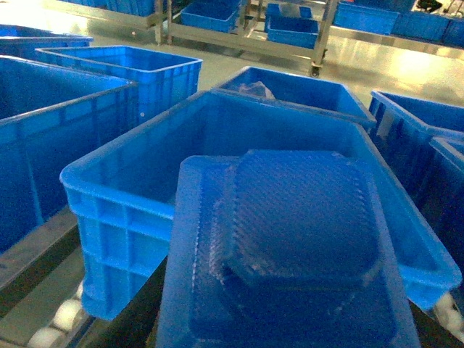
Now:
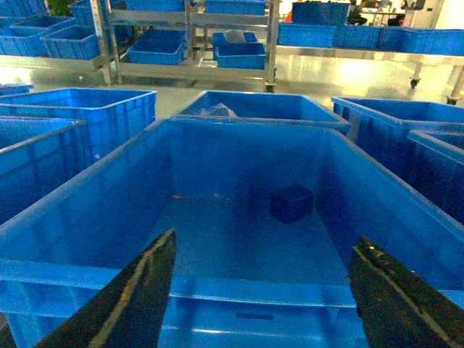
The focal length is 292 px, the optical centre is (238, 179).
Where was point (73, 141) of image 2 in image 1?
[126, 99]
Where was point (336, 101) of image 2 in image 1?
[374, 96]
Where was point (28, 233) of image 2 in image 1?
[96, 167]
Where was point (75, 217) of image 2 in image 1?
[126, 163]
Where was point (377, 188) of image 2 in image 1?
[376, 183]
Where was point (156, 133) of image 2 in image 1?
[197, 103]
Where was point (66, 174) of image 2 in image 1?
[116, 126]
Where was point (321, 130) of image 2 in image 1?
[346, 123]
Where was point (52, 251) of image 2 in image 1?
[108, 184]
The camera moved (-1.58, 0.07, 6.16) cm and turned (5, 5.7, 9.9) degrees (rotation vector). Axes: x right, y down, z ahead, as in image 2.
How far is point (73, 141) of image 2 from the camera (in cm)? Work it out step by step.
In image 1: (126, 99)
Lens distortion: small
Corrected for the turn = (126, 99) rotated by (-5, -5.7, -9.9) degrees = (83, 146)
Shift in x = 83 - 73 = 10 px
Pixels from centre = 83 - 238 = -155 px
Depth = (focal length * move right - pixels from centre * move ahead) / shift = (292 * (-1.58) - (-155) * 6.16) / 10 = (-461.36 - (-954.8)) / 10 = 493.44 / 10 = 49.3 cm
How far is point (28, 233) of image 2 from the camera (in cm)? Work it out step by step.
In image 1: (96, 167)
Lens distortion: small
Corrected for the turn = (96, 167) rotated by (-5, -5.7, -9.9) degrees = (60, 221)
Shift in x = 60 - 28 = 32 px
Pixels from centre = 60 - 238 = -178 px
Depth = (focal length * move right - pixels from centre * move ahead) / shift = (292 * (-1.58) - (-178) * 6.16) / 32 = (-461.36 - (-1096.48)) / 32 = 635.12 / 32 = 19.8 cm
